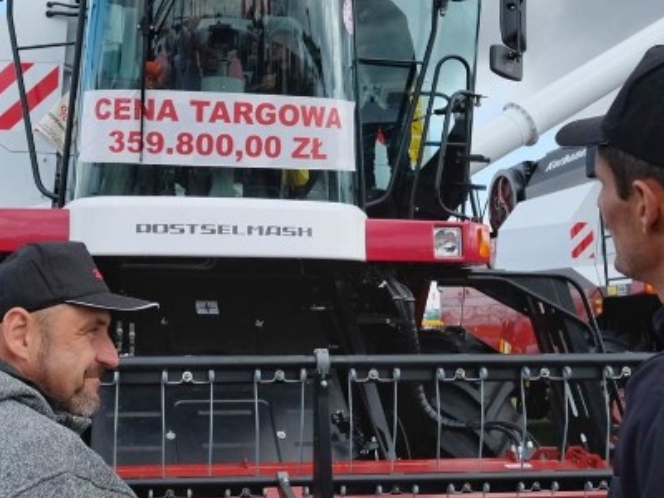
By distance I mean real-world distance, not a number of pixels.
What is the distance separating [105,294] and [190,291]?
378cm

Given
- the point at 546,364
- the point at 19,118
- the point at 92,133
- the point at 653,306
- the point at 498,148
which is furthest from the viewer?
the point at 653,306

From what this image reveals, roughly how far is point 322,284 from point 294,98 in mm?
1099

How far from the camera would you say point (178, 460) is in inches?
191

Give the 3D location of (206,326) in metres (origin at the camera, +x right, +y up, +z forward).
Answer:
(-0.64, -0.39, 5.46)

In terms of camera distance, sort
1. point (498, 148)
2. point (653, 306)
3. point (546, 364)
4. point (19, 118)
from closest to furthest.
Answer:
point (546, 364), point (19, 118), point (498, 148), point (653, 306)

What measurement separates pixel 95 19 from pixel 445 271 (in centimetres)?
213

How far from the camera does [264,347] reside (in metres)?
5.49

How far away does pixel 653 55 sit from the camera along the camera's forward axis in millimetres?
1410

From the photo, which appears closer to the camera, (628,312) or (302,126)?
(302,126)

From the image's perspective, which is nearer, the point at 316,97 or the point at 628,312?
the point at 316,97

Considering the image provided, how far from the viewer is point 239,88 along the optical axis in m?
4.99

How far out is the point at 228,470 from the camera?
13.2 feet

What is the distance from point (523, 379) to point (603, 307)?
923 centimetres

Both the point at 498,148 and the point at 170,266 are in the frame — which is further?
the point at 498,148

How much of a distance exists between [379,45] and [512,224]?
947 cm

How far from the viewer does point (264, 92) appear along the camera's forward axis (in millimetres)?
5023

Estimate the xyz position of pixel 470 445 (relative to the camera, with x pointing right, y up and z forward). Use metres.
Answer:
(0.67, -0.96, 5.44)

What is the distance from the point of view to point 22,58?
6.38m

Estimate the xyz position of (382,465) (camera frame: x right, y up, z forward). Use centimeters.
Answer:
(18, -80, 409)

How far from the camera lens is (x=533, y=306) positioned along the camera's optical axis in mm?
5893

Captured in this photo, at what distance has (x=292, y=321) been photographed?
18.3 ft

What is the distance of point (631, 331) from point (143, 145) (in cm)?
917
